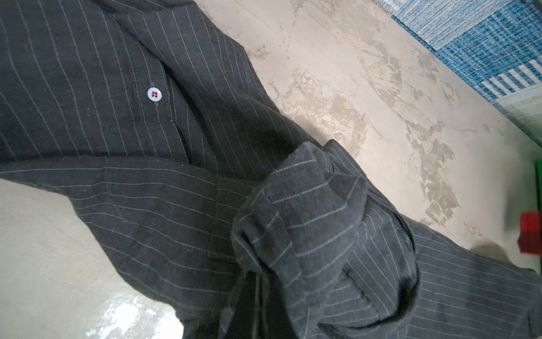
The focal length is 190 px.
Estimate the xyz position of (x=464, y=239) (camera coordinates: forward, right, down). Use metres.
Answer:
(0.331, 0.358, 0.124)

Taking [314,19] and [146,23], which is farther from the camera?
[314,19]

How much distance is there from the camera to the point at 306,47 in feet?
0.945

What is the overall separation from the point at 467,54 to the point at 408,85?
194mm

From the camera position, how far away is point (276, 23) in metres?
0.278

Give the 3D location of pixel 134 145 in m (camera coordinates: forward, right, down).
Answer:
(0.170, -0.113, -0.016)

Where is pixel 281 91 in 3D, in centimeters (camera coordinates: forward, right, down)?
(26.0, 2.8, -9.3)

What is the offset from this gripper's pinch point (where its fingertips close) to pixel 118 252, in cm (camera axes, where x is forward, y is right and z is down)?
(5.4, -11.0, 1.4)

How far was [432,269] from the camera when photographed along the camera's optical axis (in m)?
0.286

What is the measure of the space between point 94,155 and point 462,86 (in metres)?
0.651

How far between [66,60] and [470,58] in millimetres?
680

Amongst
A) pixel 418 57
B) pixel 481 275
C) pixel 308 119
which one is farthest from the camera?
pixel 418 57

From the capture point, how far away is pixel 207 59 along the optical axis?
196 mm

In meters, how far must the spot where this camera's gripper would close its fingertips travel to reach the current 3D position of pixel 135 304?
0.154

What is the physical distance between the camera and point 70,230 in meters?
0.167

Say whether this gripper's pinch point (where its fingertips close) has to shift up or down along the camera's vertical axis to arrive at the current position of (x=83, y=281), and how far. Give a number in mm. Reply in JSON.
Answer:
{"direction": "down", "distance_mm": 45}

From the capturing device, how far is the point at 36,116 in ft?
0.489

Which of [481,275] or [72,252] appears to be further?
[481,275]

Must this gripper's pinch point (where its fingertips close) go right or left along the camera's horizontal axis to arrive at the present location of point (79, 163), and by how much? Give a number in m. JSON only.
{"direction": "left", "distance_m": 0.138}

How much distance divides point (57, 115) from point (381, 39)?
472 mm

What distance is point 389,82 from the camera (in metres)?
0.336

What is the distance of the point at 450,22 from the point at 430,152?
0.821 ft

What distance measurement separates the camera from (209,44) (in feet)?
0.653

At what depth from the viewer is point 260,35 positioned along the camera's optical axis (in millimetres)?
265

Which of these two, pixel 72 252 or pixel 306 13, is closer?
pixel 72 252

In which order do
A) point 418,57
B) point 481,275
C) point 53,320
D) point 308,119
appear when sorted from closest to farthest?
1. point 53,320
2. point 308,119
3. point 481,275
4. point 418,57

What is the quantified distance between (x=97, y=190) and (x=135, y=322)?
119mm
